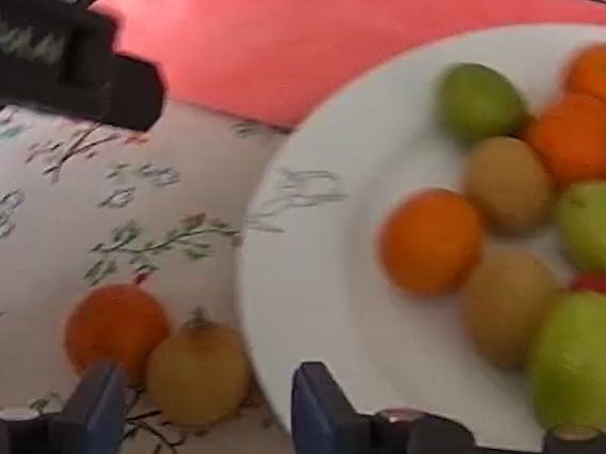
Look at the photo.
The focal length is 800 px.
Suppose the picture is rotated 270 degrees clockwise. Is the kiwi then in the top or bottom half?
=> Bottom.
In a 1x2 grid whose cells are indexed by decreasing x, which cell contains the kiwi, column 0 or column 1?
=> Column 1.
